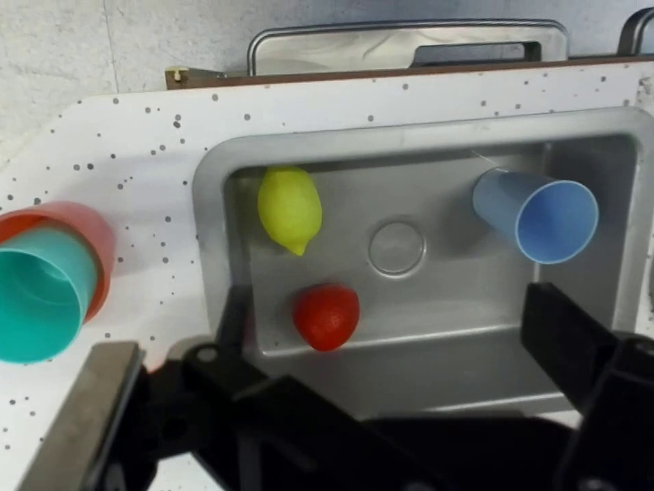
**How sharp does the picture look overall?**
Slightly soft and grainy

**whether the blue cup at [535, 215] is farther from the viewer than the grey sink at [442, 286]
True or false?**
false

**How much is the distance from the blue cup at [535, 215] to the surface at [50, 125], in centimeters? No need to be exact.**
about 27 cm

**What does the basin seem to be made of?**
It seems to be made of dull grey metal.

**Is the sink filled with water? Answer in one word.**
No

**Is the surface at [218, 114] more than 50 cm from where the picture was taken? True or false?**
false

